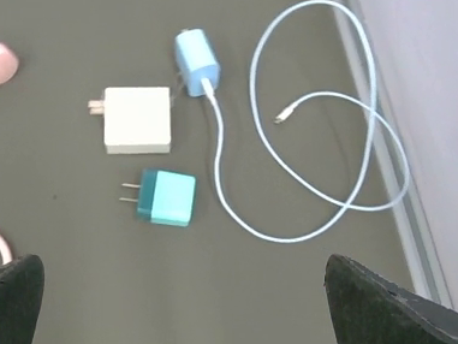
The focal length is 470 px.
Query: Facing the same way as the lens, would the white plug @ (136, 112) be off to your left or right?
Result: left
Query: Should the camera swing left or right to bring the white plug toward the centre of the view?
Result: left
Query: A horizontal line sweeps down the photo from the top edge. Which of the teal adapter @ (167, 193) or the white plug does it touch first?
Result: the white plug
